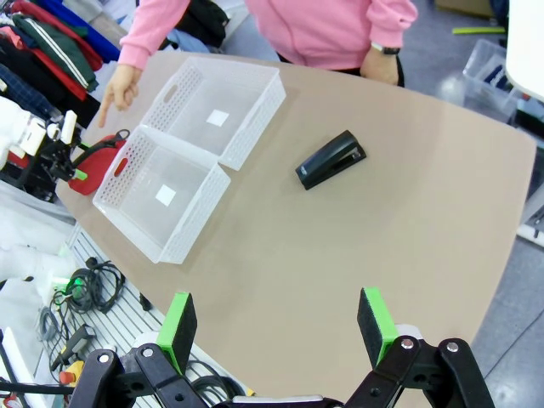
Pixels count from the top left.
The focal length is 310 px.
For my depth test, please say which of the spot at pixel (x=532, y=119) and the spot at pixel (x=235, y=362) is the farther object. spot at pixel (x=532, y=119)
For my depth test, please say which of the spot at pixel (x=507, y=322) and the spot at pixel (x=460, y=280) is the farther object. spot at pixel (x=507, y=322)
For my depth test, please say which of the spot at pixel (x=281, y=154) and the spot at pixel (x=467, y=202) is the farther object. spot at pixel (x=281, y=154)
